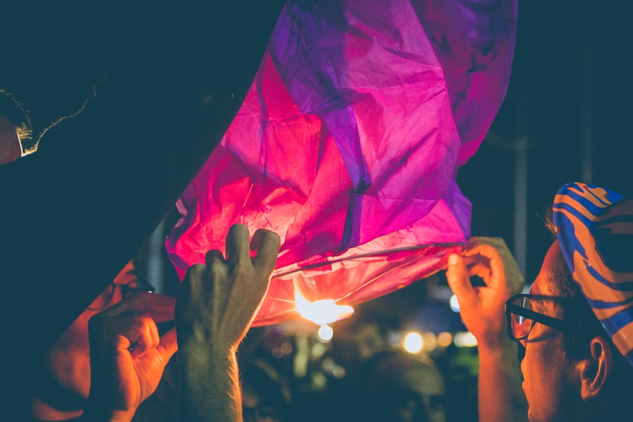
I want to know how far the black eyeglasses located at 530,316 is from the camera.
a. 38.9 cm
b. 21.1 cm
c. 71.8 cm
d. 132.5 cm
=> c.
